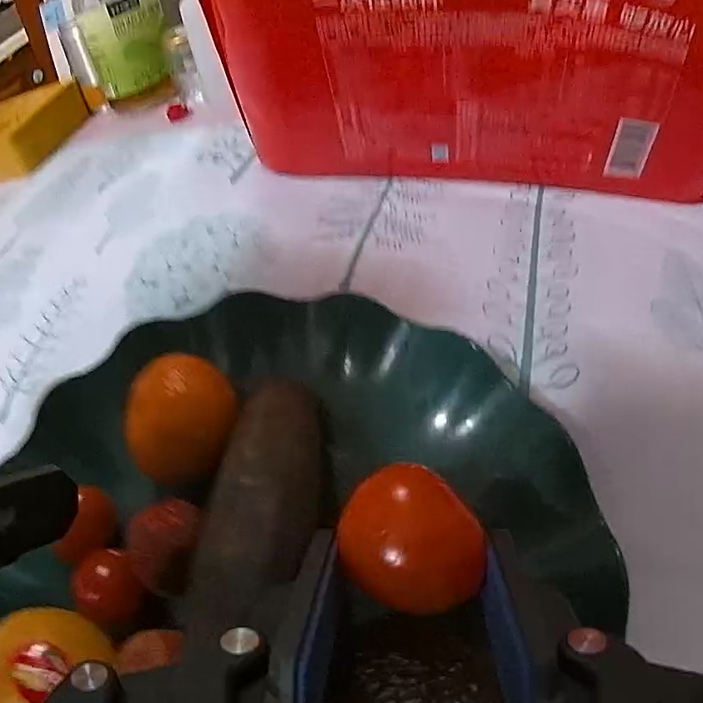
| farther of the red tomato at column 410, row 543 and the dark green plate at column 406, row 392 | dark green plate |
